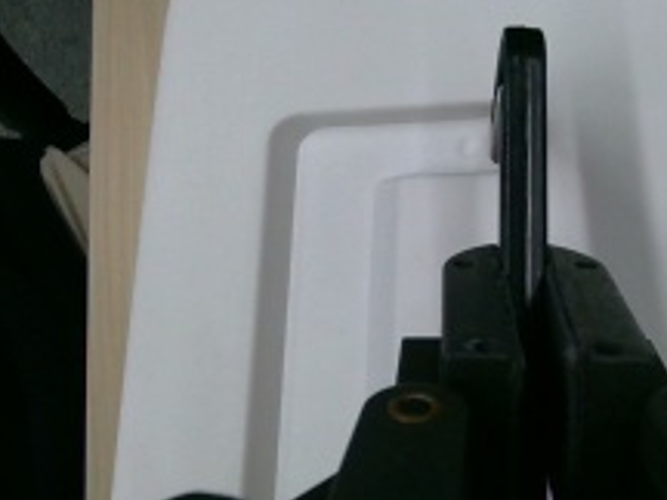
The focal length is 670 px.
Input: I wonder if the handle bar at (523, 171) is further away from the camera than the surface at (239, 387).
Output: No
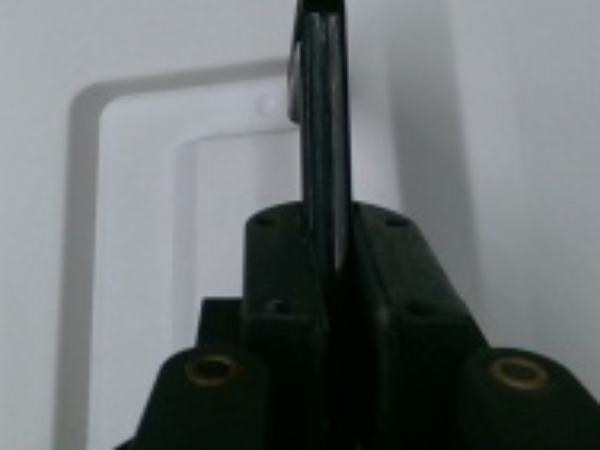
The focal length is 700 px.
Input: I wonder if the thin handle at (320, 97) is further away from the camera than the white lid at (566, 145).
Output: No
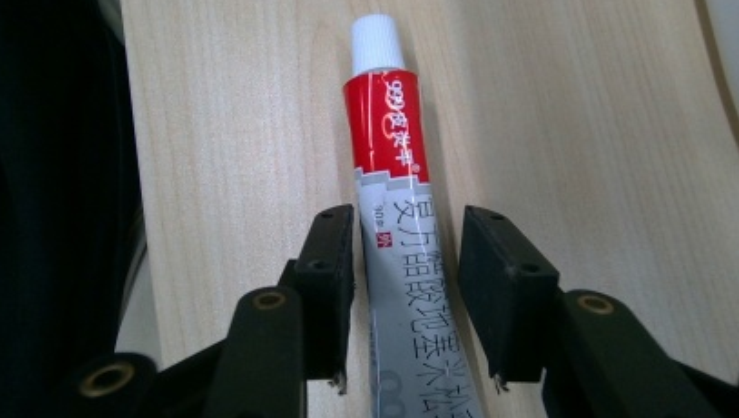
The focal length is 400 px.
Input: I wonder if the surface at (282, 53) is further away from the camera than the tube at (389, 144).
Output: Yes
